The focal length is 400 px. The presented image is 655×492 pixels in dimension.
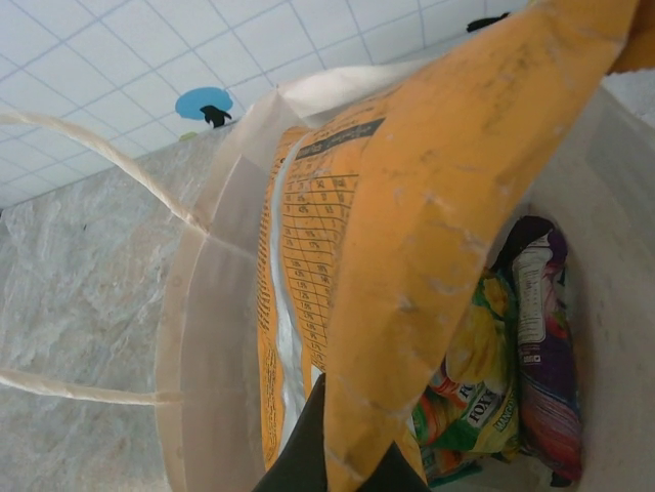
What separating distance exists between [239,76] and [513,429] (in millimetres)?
509

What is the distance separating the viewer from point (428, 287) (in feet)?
0.207

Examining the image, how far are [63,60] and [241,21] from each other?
0.235 meters

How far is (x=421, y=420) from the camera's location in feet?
0.786

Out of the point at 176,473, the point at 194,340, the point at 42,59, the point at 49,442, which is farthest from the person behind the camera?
the point at 49,442

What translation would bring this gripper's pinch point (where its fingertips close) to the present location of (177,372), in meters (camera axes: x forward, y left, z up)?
(0.069, 0.065, -0.017)

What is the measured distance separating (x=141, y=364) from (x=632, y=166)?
541 millimetres

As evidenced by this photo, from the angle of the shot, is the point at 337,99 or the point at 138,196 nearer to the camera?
the point at 337,99

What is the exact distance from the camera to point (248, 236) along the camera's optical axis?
7.84 inches

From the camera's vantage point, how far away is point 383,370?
0.214 feet

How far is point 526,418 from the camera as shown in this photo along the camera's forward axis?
24.0cm

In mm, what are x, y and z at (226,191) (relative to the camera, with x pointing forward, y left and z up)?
(186, 49, 26)

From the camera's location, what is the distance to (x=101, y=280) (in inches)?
23.43

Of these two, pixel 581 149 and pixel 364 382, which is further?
pixel 581 149

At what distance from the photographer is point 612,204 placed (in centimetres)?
16.9

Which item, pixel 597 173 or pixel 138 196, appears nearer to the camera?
pixel 597 173

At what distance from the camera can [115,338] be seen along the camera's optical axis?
546 mm

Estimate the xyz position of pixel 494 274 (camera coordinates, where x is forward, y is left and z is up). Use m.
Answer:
(0.272, -0.111, -0.019)

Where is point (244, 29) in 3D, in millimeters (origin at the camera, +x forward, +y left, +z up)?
(473, 104, 258)

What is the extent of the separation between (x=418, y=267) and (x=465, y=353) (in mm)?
201

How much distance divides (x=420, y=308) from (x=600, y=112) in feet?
0.404

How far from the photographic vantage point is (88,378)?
1.784 feet

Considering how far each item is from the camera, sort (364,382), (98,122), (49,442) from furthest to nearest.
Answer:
(98,122) → (49,442) → (364,382)

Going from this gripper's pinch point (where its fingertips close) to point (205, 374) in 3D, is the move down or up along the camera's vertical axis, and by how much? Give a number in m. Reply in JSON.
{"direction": "down", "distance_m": 0.021}

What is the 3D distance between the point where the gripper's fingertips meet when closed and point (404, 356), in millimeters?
36

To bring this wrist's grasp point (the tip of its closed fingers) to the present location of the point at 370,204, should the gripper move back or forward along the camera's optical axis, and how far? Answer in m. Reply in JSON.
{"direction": "back", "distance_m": 0.024}
